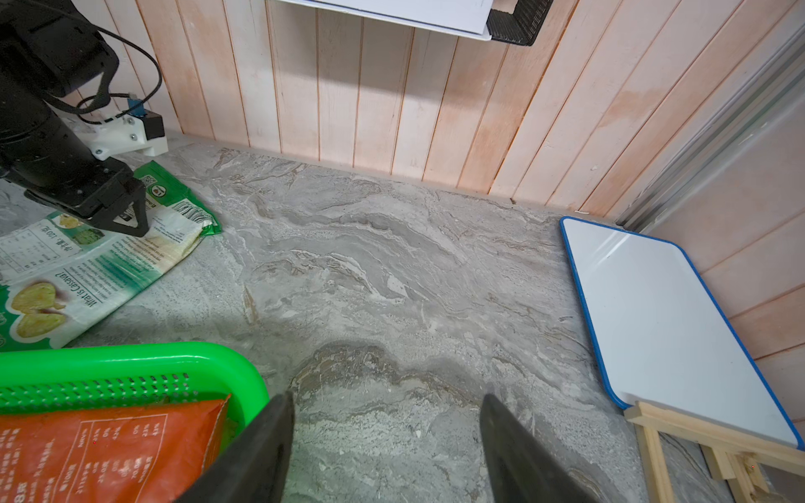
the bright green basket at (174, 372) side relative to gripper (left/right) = left
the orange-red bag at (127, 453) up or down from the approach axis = down
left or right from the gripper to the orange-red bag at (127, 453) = left
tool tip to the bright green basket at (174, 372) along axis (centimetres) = 9
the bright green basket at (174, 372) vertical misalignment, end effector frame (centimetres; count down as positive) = 8
